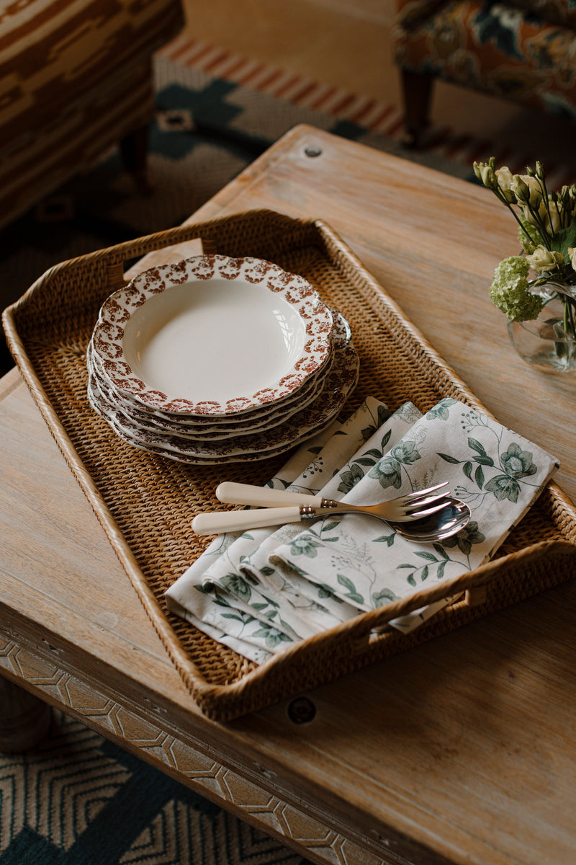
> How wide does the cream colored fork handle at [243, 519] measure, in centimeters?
1.6 cm
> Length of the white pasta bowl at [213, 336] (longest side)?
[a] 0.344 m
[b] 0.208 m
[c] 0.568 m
b
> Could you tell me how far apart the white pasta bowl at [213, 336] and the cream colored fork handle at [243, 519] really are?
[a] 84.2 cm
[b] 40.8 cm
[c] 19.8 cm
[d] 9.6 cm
c
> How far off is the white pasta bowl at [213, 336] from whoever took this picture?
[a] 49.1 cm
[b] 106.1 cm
b
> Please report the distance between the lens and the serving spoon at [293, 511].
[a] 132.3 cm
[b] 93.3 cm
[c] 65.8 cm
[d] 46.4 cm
b
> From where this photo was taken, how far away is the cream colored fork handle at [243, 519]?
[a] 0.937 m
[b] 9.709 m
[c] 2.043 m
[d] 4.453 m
a
